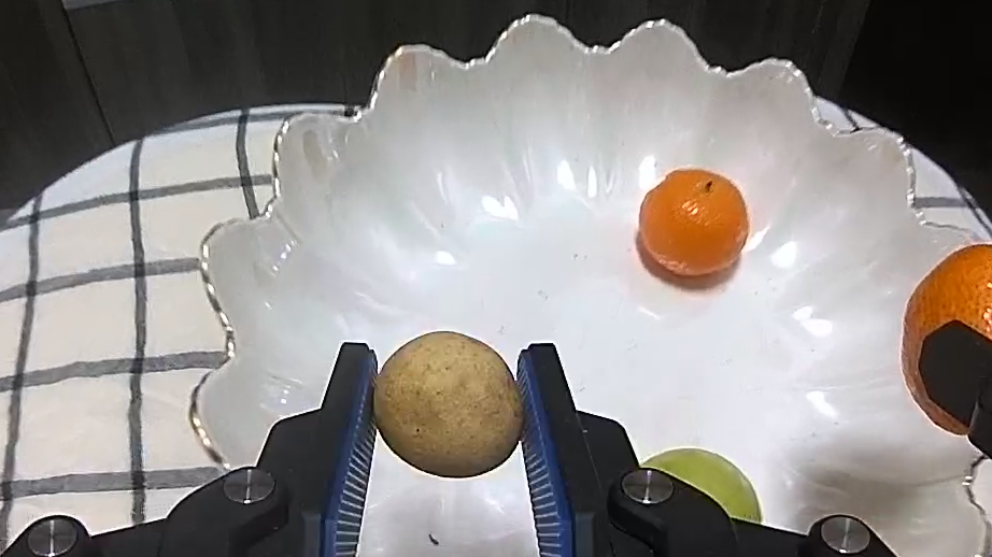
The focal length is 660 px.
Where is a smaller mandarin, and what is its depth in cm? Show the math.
Pixel: (692, 219)
Endpoints: (691, 280), (697, 169)
Size in the image = sqrt((697 - 691)**2 + (280 - 169)**2) = 111 px
Physical size ~ 4.6 cm
Distance from the camera = focal length * physical size / size in the image = 660 * 4.6 / 111 = 27.4 cm
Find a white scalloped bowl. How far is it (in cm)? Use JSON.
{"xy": [540, 119], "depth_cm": 30.6}
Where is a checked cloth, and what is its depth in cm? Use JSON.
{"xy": [46, 325], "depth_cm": 26.6}
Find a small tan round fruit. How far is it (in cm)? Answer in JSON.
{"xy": [445, 403], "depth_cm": 10.5}
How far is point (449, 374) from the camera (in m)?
0.107
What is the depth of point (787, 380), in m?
0.235
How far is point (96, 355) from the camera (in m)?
0.256
